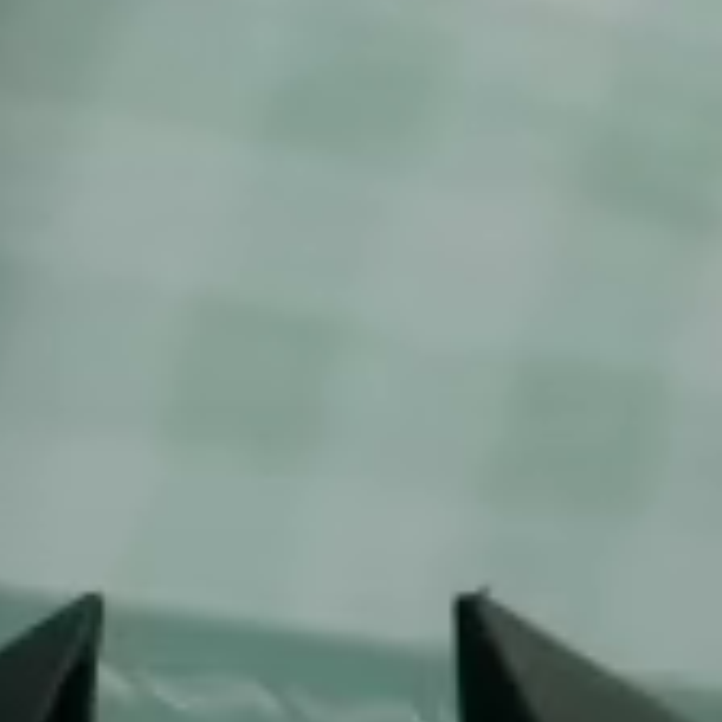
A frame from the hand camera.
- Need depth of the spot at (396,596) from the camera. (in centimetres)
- roughly 34.3 cm
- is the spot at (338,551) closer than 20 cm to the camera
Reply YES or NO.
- NO
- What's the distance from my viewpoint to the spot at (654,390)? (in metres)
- roughly 0.362 m
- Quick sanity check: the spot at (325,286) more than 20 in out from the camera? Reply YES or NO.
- NO
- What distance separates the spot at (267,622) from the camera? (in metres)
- roughly 0.335 m
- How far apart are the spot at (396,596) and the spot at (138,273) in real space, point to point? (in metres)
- roughly 0.095 m
